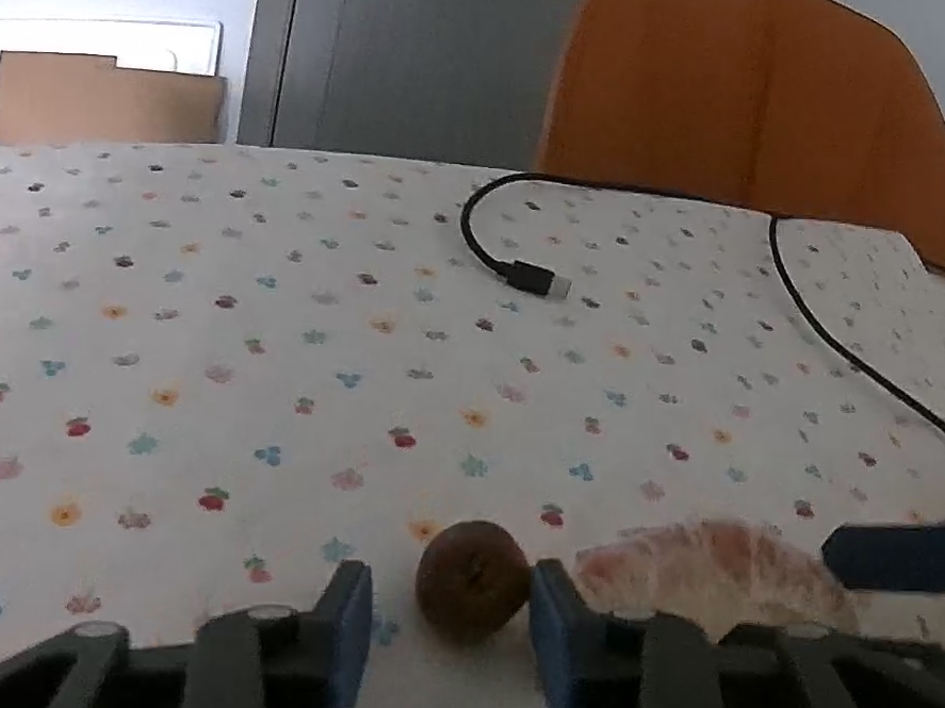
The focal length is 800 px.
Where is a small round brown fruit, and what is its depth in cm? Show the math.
Location: (472, 576)
Endpoints: (424, 617), (516, 543)
Size in the image = sqrt((516 - 424)^2 + (617 - 543)^2) = 118 px
Actual size: about 2.5 cm
Depth = focal length * actual size / size in the image = 800 * 2.5 / 118 = 16.9 cm
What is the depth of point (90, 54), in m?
1.260
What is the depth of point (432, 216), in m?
0.343
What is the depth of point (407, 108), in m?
1.556
